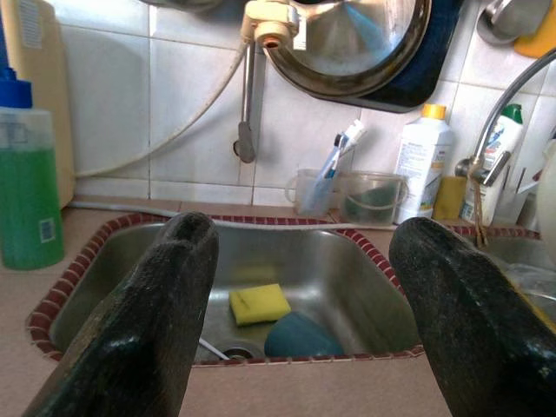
**Question:** For this image, determine the depth of the surface at <491, 241>. Report lengths in centimetres. No need to be exact.
**Answer:** 70

**Question:** Which of the surface at <499, 284> or the surface at <322, 215> is the shorter distance from the camera?
**Answer:** surface at <499, 284>

**Question:** Is the surface at <187, 95> nearer the camera than the surface at <5, 154>, or is it the reverse?
**Answer:** surface at <5, 154>

**Question:** Judge whether the surface at <524, 195> lies more than 97 cm away from the camera.
**Answer:** no

**Question:** For this image, determine the depth of the surface at <154, 25>. Report lengths in centimetres. No need to be exact.
**Answer:** 55

**Question:** What's the distance between the surface at <187, 95> and the surface at <499, 284> in centimetres? No need to be exact.
**Answer:** 59

**Question:** Roughly how far is the surface at <5, 154> from the surface at <154, 25> in the actual scene in centimetres? No need to be exact.
**Answer:** 32

